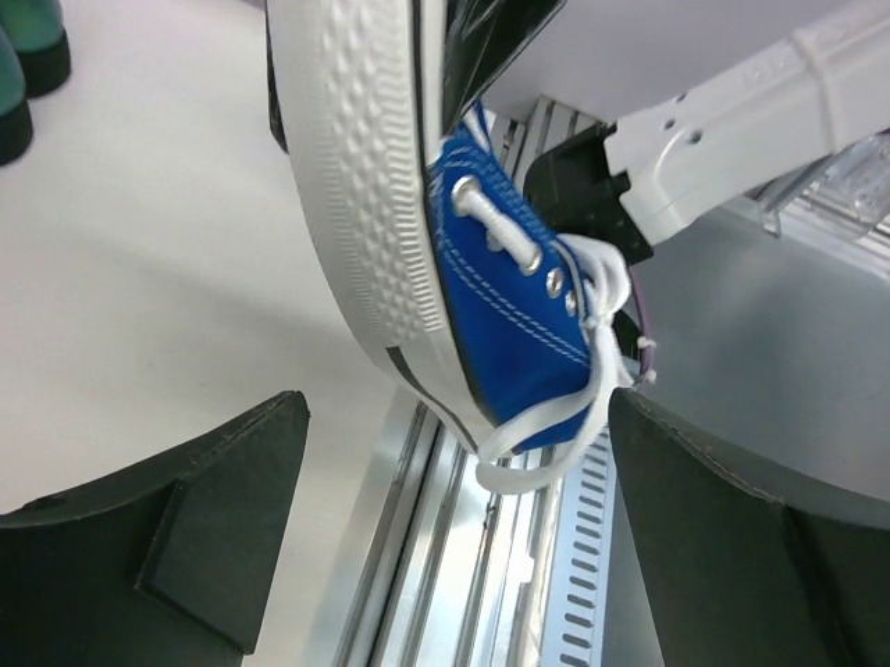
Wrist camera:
[request] What's the straight-line gap from fingertip to the blue sneaker at (483,309)?
Options: 5.1cm | 2.7cm
[reply] 2.7cm
